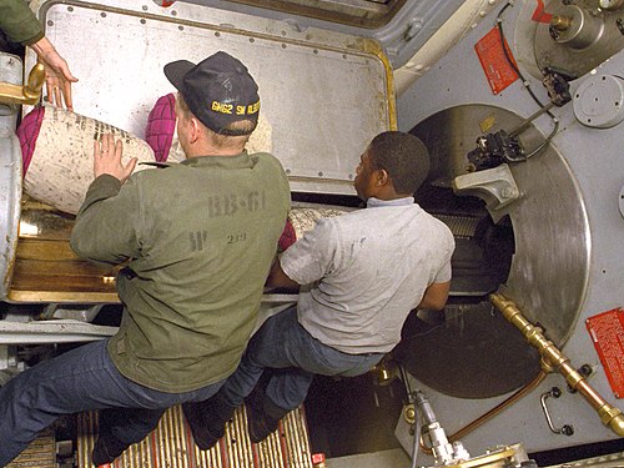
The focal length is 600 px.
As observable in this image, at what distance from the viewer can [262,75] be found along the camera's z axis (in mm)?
2482

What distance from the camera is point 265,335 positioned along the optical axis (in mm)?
2351

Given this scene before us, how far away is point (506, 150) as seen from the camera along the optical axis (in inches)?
91.1

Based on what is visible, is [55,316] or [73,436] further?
[73,436]

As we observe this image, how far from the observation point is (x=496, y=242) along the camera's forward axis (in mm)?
2699

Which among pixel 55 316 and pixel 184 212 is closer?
pixel 184 212

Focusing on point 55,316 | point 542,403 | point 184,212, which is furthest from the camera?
point 542,403

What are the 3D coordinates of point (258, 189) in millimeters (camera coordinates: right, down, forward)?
(-146, -124, 1636)

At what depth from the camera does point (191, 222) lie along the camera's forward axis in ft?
5.00

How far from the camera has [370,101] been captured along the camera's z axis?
2725 millimetres

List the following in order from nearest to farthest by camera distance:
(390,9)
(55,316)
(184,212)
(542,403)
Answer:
1. (184,212)
2. (55,316)
3. (542,403)
4. (390,9)

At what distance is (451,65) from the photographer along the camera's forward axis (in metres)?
2.72

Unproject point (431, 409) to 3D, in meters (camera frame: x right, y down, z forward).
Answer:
(0.47, 0.70, 2.45)

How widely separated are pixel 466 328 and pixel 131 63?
1.70 metres

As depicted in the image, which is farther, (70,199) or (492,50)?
(492,50)

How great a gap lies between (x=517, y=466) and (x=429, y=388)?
4.06ft

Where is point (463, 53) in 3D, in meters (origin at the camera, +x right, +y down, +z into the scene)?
(0.66, -0.79, 2.65)

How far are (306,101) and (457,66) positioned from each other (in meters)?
0.70

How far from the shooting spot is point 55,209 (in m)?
1.80

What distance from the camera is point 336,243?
1868mm

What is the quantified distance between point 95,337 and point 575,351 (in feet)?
5.28

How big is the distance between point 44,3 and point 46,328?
1.21m

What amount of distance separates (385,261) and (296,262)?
281mm
